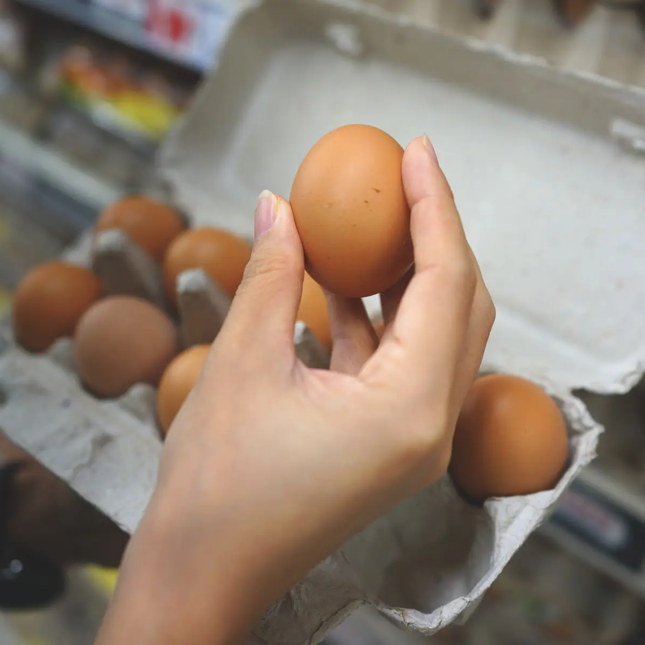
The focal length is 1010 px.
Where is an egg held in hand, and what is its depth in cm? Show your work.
Pixel: (353, 212)
Opposite edges: (349, 125), (359, 296)
Span in pixels = √((359 - 349)² + (296 - 125)²) = 171 px
Actual span ≈ 5.6 cm
Depth = focal length × actual span / span in pixels = 1010 × 5.6 / 171 = 33.1 cm
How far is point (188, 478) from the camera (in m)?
0.280
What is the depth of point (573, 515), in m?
0.488
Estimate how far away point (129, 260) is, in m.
0.452
